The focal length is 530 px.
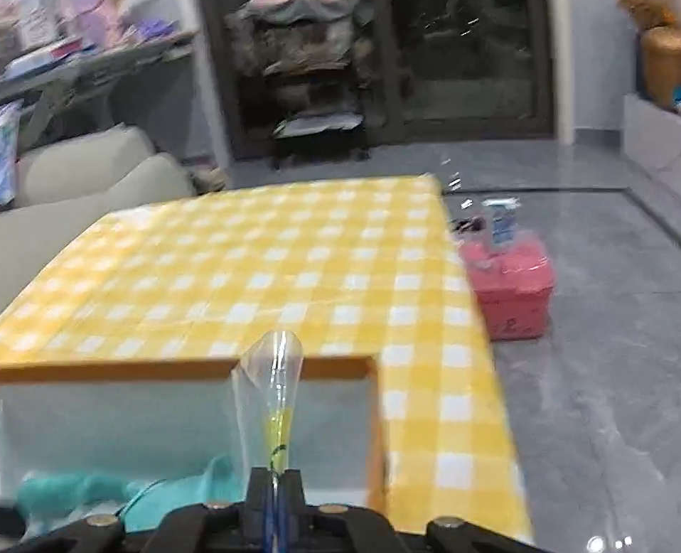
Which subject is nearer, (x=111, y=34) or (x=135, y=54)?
(x=135, y=54)

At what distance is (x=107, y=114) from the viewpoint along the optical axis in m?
2.313

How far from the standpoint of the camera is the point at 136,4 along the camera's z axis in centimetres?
213.6

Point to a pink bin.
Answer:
(510, 285)

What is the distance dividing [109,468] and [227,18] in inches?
97.03

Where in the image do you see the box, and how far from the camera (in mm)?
(173, 367), 291 mm

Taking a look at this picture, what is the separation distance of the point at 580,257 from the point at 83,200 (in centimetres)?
129.0

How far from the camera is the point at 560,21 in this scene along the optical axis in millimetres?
2153

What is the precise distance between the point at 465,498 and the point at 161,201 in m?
1.111

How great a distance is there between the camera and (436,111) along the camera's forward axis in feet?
8.492

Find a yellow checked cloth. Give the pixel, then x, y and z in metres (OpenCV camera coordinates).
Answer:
[258, 274], at (-0.096, -0.003, 0.620)

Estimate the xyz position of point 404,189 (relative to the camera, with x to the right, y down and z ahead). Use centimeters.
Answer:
(10.1, -13.6, 82.1)

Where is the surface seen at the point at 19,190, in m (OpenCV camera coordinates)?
(-0.791, -0.245, 1.155)

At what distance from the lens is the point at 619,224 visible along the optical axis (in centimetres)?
159.6

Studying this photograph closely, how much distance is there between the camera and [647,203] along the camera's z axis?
1722mm

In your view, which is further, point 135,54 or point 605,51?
point 605,51

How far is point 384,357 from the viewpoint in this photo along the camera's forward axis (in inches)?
17.95

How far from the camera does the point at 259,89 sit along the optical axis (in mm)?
2498

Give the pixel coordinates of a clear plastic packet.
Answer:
(272,388)

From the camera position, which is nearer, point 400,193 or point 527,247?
point 400,193

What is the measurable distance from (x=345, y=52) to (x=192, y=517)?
2316 millimetres
